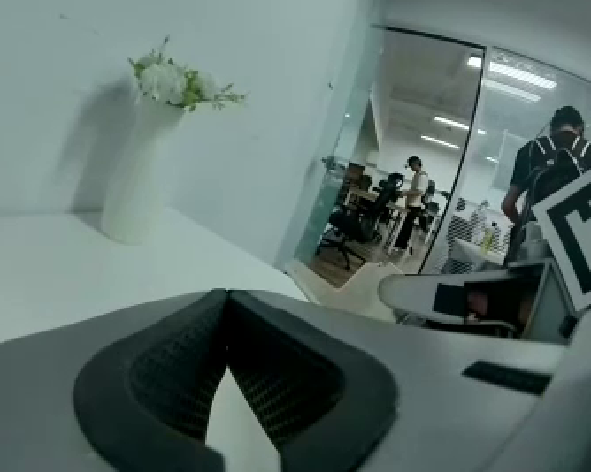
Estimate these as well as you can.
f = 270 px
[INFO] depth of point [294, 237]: 67.1 inches.
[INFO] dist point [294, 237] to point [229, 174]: 38.1 inches.
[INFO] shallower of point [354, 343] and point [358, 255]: Point [354, 343].
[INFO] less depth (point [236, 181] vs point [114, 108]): Point [114, 108].
